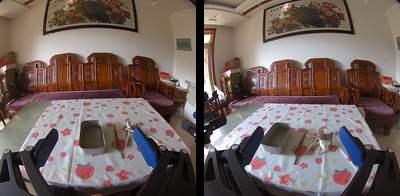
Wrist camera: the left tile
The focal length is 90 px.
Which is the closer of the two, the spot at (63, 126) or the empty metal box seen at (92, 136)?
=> The empty metal box seen at (92, 136) is closer to the camera.
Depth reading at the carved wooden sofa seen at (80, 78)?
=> Close to 153.4cm.
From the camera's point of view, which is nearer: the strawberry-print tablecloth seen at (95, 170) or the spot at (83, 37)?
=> The strawberry-print tablecloth seen at (95, 170) sits closer.
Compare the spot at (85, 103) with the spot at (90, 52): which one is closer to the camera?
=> The spot at (85, 103).
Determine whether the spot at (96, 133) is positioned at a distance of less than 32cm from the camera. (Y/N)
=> N
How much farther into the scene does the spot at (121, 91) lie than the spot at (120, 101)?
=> 56.9cm.
